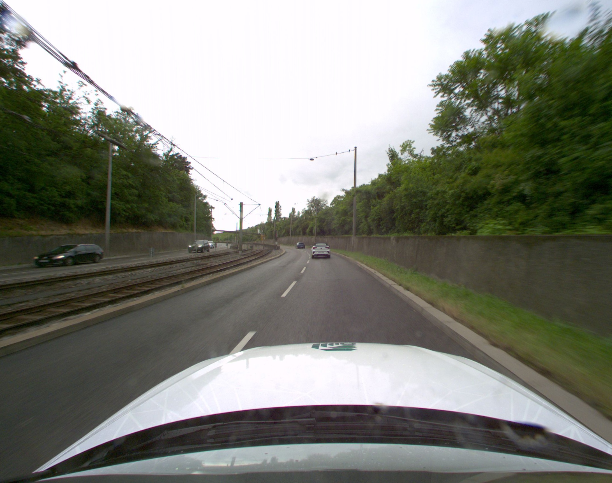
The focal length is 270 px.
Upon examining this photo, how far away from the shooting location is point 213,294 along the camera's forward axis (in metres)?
8.38

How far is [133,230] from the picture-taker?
35971 millimetres

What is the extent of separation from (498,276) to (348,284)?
4.90m

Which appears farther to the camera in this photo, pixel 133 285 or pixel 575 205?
pixel 133 285

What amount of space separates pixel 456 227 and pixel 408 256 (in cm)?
233

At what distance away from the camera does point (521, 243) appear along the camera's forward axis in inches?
182

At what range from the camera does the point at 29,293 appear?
908 cm

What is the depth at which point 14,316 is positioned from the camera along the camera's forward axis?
7.07 meters

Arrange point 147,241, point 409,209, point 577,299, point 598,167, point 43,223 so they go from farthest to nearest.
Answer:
1. point 147,241
2. point 43,223
3. point 409,209
4. point 598,167
5. point 577,299

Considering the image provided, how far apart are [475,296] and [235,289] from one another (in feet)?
22.5

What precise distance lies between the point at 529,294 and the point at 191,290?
9000 millimetres

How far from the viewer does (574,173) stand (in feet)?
16.0

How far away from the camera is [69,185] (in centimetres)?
2656

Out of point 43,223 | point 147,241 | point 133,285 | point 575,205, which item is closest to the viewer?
point 575,205

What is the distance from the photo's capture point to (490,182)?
7.44 meters

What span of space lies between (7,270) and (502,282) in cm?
2507

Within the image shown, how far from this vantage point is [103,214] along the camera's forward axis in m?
32.4

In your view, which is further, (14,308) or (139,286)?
(139,286)

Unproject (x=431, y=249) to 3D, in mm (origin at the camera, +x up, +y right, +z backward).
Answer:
(-279, 4346, -8963)

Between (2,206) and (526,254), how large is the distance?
3084 cm

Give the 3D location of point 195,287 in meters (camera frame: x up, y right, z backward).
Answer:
(-1.55, -3.74, -9.79)

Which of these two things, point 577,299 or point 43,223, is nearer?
point 577,299

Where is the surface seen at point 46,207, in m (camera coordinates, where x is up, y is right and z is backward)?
(2.65, -20.49, -23.70)
